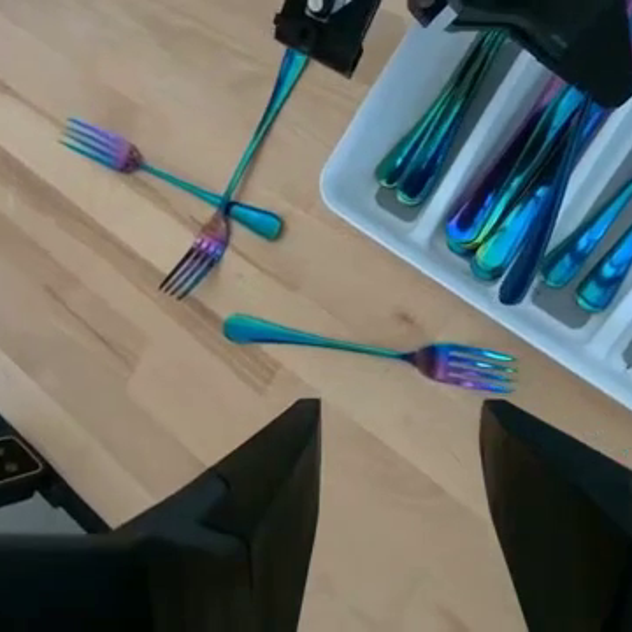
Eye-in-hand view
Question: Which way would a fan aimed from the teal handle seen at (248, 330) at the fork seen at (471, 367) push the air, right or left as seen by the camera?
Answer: Right

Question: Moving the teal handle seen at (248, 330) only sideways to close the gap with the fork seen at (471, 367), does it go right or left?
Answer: Right

